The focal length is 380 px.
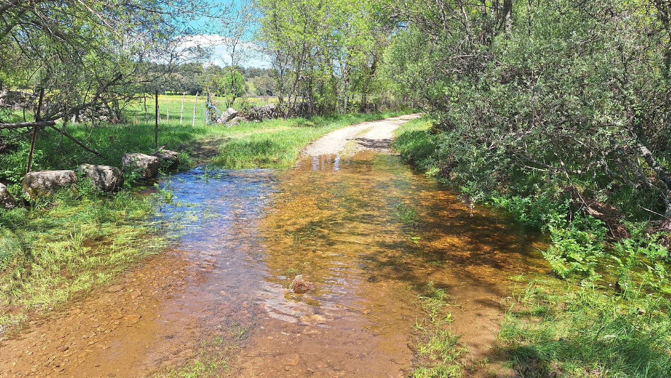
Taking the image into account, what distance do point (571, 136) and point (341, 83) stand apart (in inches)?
1251

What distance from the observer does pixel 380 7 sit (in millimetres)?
15945

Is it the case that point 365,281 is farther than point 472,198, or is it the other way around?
point 472,198

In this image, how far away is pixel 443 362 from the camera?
12.5 ft

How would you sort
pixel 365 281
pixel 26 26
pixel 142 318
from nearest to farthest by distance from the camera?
pixel 142 318 → pixel 365 281 → pixel 26 26

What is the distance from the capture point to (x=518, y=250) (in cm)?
682

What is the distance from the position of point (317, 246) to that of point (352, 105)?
1336 inches

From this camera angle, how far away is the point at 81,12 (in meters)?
8.70

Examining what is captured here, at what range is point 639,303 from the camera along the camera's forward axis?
4.75m

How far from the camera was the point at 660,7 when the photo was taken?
6875 millimetres

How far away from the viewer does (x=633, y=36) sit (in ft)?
21.9

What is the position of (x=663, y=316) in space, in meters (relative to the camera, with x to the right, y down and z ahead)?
(3.83, 1.49, 4.39)

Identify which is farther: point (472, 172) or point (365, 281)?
point (472, 172)

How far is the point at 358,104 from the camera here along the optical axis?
40375 millimetres

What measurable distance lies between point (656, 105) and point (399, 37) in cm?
1180

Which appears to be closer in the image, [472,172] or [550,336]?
[550,336]

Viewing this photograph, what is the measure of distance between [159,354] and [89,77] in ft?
37.4

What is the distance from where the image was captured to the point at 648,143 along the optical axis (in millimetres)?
6879

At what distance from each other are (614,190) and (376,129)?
20989mm

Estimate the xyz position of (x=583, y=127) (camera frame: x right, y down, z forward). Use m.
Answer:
(4.54, -1.12, 6.86)

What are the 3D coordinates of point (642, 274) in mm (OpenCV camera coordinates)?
(4569, 1268, 5586)

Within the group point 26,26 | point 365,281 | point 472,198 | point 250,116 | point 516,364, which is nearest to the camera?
point 516,364

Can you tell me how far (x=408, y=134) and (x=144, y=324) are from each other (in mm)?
18929
